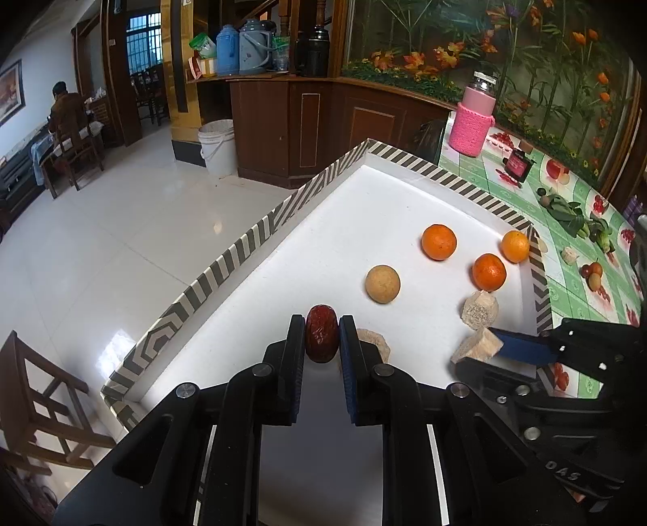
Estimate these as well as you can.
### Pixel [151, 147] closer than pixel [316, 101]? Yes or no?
No

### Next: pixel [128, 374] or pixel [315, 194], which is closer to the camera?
Pixel [128, 374]

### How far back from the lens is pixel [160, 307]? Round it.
0.94m

